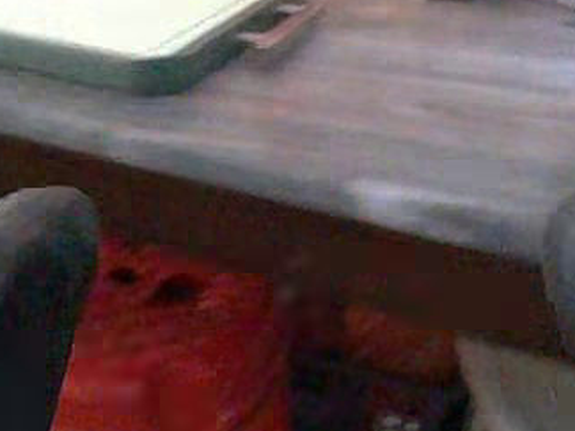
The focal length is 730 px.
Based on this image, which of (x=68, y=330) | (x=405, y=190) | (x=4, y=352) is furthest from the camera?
(x=405, y=190)

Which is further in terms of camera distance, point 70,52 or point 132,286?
point 132,286

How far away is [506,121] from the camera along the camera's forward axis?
413mm

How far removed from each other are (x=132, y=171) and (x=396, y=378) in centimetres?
65.8

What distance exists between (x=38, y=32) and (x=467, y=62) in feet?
0.945

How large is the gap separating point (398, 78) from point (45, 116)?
22.1 cm

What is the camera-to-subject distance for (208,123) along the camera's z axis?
0.379 m

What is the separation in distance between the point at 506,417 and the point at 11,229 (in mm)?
774

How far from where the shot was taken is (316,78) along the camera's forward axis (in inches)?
17.74

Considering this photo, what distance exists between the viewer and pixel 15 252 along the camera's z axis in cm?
7.4

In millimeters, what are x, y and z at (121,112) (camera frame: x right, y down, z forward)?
(-89, -55, 381)

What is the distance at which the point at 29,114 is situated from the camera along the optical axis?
0.373 metres

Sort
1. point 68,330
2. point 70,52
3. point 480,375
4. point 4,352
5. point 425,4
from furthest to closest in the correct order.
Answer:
point 480,375, point 425,4, point 70,52, point 68,330, point 4,352

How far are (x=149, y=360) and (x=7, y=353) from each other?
0.520 m

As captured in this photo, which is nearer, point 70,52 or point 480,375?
point 70,52

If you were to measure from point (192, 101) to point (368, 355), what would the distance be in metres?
0.617

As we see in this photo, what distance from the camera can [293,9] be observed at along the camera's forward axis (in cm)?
54.5

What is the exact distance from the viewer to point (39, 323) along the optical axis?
0.254 ft

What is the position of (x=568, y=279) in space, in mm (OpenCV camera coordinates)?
(36, 8, 92)

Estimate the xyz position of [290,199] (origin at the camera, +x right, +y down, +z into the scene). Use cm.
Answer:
(0.1, -0.8, 34.3)

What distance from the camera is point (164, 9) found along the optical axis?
19.10 inches

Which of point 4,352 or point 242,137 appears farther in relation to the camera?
point 242,137

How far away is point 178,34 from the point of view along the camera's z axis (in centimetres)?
43.7
